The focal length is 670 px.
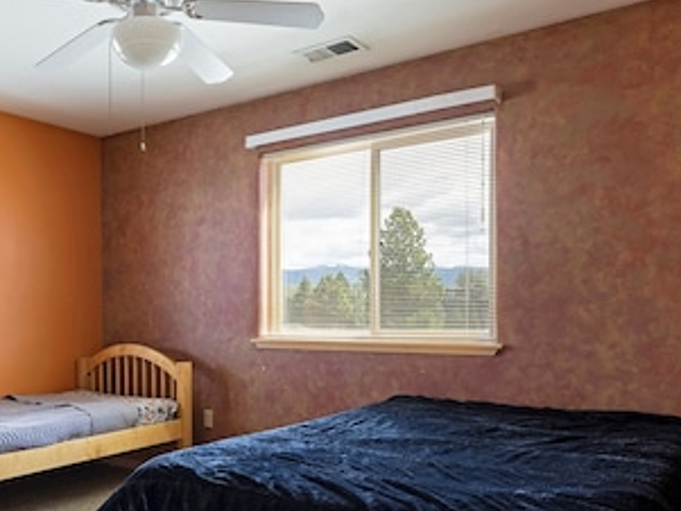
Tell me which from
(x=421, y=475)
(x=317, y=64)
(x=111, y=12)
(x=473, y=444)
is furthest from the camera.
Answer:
(x=317, y=64)

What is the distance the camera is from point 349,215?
3952 mm

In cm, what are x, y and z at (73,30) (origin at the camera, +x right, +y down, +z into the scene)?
(-126, -104, 317)

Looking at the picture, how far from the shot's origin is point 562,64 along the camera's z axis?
325 cm

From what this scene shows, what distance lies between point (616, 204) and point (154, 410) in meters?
2.76

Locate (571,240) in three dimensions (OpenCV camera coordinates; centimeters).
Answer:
(103, -5, 316)

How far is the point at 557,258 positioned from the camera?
10.4 ft

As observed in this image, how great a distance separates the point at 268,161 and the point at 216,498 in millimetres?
2749

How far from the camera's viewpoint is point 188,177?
4485mm

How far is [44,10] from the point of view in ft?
9.64

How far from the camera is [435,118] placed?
3587mm

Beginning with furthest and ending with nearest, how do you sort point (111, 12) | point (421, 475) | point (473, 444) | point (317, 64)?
1. point (317, 64)
2. point (111, 12)
3. point (473, 444)
4. point (421, 475)

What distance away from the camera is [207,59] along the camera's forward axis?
265 centimetres

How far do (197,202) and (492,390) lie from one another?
2.25 m

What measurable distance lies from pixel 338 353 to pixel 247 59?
1.66 m

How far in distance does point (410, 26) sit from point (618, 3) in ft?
2.90

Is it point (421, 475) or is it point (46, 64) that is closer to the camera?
point (421, 475)

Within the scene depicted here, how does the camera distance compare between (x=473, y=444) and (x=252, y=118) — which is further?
(x=252, y=118)

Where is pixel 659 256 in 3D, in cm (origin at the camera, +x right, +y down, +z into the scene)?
(133, 2, 297)

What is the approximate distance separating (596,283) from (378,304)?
3.82 ft

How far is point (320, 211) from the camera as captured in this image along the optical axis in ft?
13.4

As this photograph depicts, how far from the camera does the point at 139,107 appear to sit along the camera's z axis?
432cm
